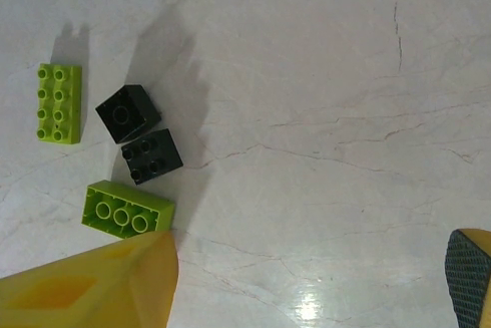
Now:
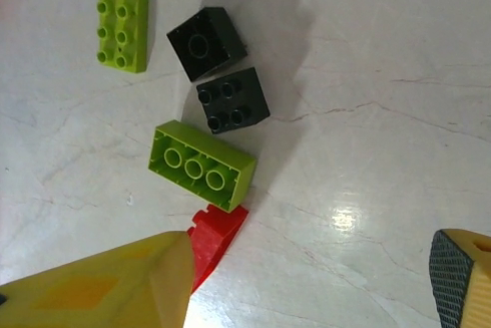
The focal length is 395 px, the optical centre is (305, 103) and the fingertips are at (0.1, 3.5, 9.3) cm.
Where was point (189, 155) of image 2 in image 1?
[117, 206]
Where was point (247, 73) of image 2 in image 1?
[161, 133]
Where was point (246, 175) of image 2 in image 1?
[165, 216]
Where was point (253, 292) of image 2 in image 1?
out of view
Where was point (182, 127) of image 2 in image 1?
[112, 185]
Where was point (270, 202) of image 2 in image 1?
[189, 239]
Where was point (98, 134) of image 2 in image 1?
[36, 204]
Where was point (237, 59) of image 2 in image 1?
[154, 123]
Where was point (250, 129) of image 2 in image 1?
[167, 179]
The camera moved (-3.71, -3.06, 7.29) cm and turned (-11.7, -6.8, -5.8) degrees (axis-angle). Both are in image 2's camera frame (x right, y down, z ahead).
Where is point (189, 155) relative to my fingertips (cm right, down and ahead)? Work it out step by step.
Match in image 1: (117, 206)
Lens distortion: small
Without the rotation = (117, 206) rotated by (11.7, 6.8, 5.8) degrees = (171, 105)
Parallax in y = 105 - 155 = -50 px
Pixels from centre = 105 - 103 = 2 px
Depth = (focal length * move down - pixels from centre * move ahead) / parallax = (395 * (-3.06) - 2 * 7.29) / (-50) = (-1208.7 - 14.58) / (-50) = -1223.28 / (-50) = 24.5 cm
Right of the camera = (x - centre x) * depth / focal length = (189 - 305) * 24.5 / 395 = -7.2 cm
Down from the camera = (y - centre y) * depth / focal length = (155 - 103) * 24.5 / 395 = 3.2 cm
Offset = (right, down, depth) - fingertips = (-7.2, 3.2, 24.5) - (0.1, 3.5, 9.3) = (-7.3, -0.3, 15.2) cm
If I closed now, would that point be between the fingertips? no
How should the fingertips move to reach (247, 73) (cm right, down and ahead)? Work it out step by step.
Match in image 1: (161, 133)
Lens distortion: small
Without the rotation = (161, 133) rotated by (11.7, 6.8, 5.8) degrees = (213, 40)
Parallax in x = 213 - 247 = -34 px
Pixels from centre = 213 - 305 = -92 px
Depth = (focal length * move right - pixels from centre * move ahead) / parallax = (395 * (-3.71) - (-92) * 7.29) / (-34) = (-1465.45 - (-670.68)) / (-34) = -794.77 / (-34) = 23.4 cm
Right of the camera = (x - centre x) * depth / focal length = (247 - 305) * 23.4 / 395 = -3.4 cm
Down from the camera = (y - centre y) * depth / focal length = (73 - 103) * 23.4 / 395 = -1.8 cm
Offset = (right, down, depth) - fingertips = (-3.4, -1.8, 23.4) - (0.1, 3.5, 9.3) = (-3.5, -5.3, 14.1) cm
If I closed now, would that point be between the fingertips? no
